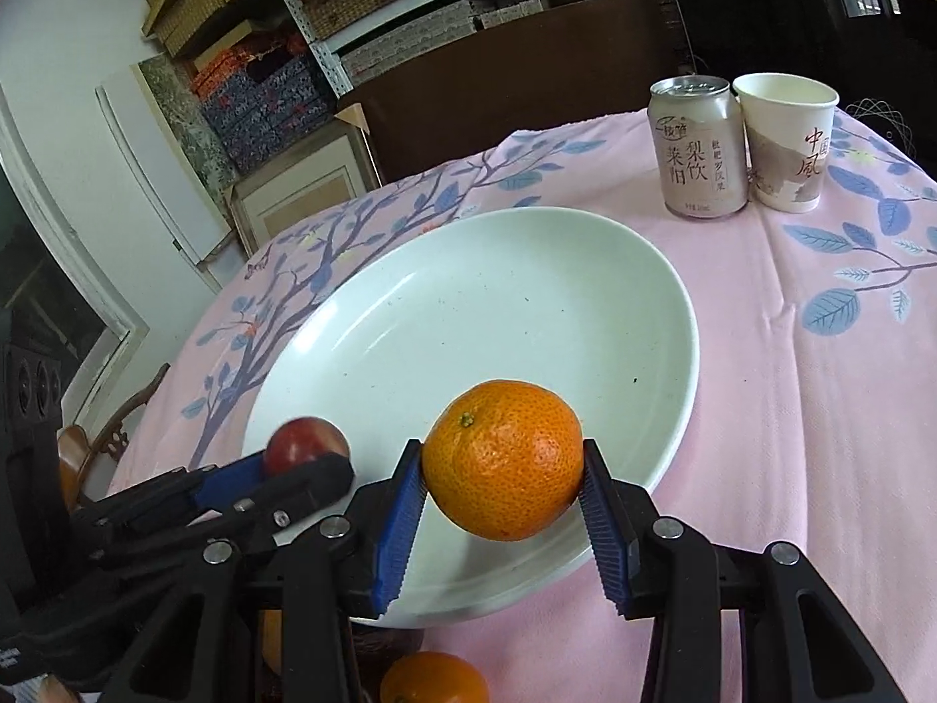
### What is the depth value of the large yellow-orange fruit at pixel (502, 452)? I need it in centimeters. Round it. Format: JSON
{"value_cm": 10}

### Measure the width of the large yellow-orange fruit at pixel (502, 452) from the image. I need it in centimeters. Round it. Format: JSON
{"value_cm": 4}

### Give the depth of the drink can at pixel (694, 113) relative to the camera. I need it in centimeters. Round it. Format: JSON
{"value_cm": 20}

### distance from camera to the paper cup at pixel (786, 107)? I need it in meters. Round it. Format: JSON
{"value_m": 0.16}

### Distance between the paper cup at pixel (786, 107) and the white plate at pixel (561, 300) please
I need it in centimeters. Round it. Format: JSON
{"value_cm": 19}

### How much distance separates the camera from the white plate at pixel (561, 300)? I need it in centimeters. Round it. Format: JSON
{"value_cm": 24}

